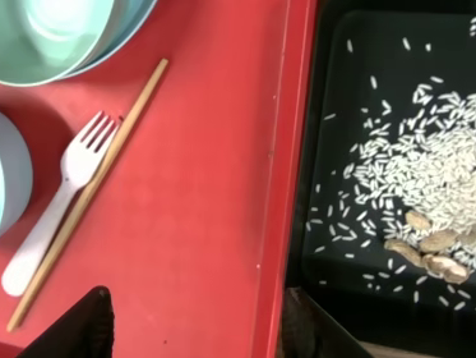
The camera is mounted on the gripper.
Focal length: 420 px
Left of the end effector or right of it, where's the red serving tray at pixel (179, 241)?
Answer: left
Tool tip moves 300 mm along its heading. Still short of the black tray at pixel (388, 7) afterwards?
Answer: no
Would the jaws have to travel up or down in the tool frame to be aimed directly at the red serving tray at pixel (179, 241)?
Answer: down
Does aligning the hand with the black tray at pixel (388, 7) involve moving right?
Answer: yes
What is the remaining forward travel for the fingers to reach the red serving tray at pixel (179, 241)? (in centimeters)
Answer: 15.6 cm
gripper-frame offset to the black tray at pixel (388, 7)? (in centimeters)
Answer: 10.3 cm to the right / 5.1 cm up / 16.5 cm forward
